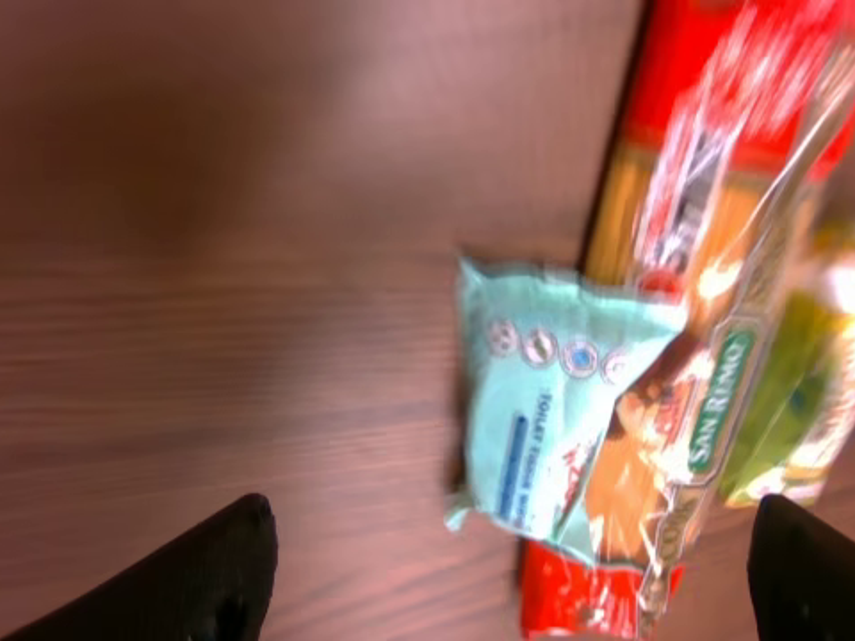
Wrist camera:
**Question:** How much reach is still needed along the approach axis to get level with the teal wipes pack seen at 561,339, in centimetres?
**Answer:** 12 centimetres

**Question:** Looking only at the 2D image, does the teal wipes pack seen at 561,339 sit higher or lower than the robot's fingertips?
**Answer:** Higher

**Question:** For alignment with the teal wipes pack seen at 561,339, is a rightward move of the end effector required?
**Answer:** Yes

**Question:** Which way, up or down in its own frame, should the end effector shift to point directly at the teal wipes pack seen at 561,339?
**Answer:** Down

